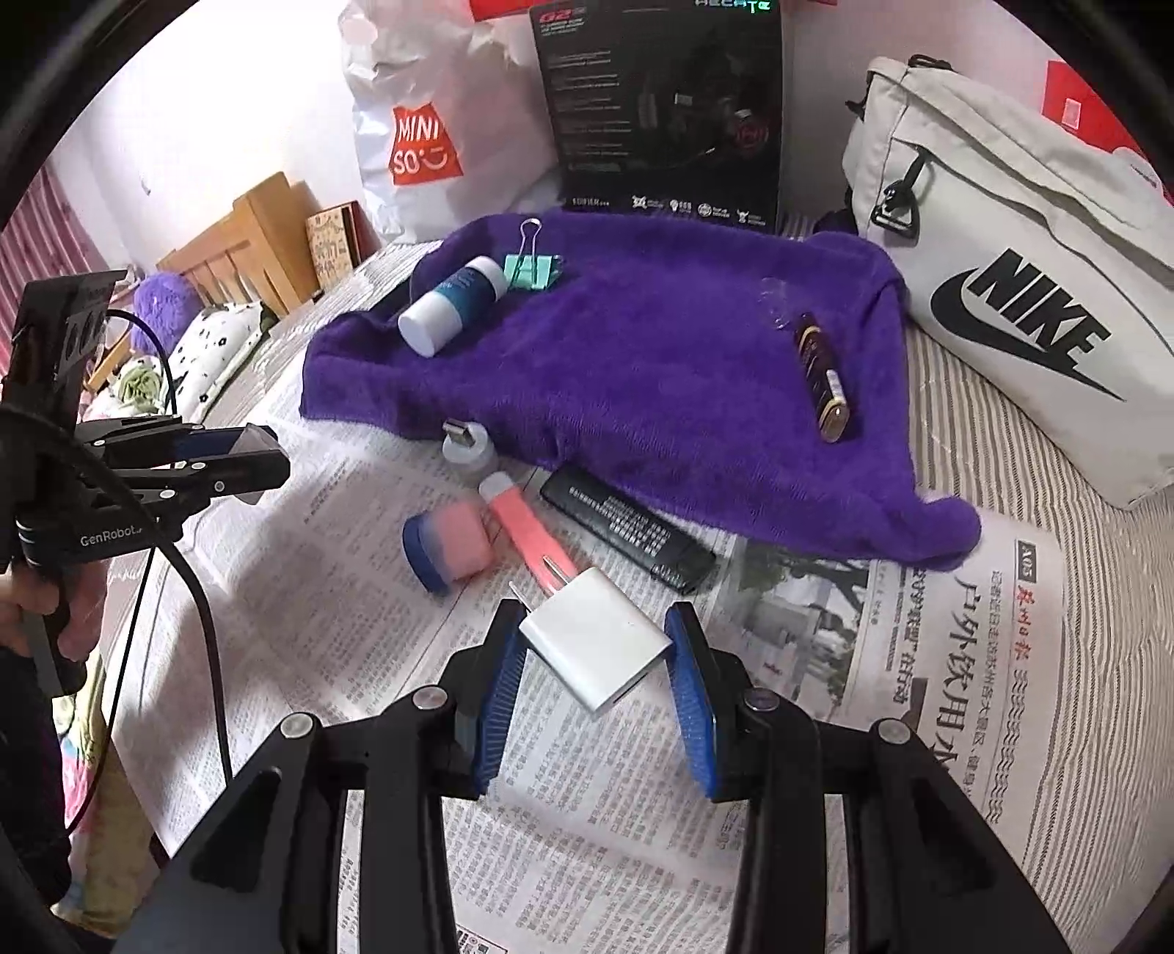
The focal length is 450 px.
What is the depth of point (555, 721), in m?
0.149
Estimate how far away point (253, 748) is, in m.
0.141
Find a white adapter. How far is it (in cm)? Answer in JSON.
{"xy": [588, 630], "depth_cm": 10.4}
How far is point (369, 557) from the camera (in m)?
0.200
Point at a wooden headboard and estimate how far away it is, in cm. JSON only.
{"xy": [254, 253], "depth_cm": 65.6}
